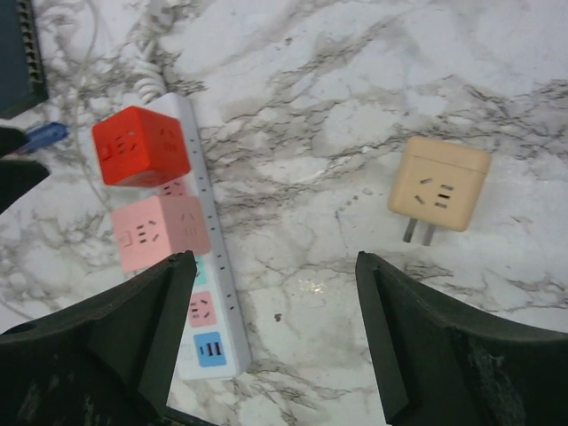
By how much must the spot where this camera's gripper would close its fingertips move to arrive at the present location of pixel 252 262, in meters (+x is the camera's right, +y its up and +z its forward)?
(-0.030, -0.030, 0.217)

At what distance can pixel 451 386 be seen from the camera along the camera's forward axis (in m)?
0.063

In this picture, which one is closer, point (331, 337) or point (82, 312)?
point (82, 312)

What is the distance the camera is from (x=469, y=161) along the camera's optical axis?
9.12 inches

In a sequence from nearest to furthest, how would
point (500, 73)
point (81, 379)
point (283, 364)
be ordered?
point (81, 379), point (500, 73), point (283, 364)

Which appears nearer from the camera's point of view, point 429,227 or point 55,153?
point 429,227

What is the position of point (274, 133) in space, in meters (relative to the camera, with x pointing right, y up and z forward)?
(-0.012, 0.082, 0.351)

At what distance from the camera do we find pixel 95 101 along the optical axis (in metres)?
0.450

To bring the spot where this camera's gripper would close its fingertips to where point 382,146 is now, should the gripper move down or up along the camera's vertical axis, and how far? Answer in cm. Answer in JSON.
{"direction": "up", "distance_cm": 8.1}

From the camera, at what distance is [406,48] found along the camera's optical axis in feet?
0.981

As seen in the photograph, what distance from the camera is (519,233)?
27.1 cm

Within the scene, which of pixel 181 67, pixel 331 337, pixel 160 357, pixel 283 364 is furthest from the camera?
pixel 181 67

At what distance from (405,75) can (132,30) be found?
1.085ft

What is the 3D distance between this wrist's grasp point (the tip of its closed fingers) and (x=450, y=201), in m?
0.150

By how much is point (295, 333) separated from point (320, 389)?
5.9 centimetres

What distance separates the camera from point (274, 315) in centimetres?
35.9

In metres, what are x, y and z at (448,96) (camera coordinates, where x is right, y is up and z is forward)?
(0.135, 0.099, 0.287)

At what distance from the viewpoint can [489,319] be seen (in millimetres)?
76

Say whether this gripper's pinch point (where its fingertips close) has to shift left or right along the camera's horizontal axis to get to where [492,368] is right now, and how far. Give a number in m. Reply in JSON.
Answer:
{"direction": "right", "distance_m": 0.036}

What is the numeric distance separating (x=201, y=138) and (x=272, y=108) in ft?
0.296

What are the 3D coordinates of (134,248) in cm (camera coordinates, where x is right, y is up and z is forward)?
(-13.6, -2.9, 31.0)

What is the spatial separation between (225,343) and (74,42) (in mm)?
440

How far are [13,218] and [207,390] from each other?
1.328 ft

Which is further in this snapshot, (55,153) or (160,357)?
(55,153)

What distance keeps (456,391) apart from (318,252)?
0.275 metres

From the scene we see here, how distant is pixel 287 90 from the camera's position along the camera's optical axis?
13.51 inches

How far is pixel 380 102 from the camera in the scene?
1.014 feet
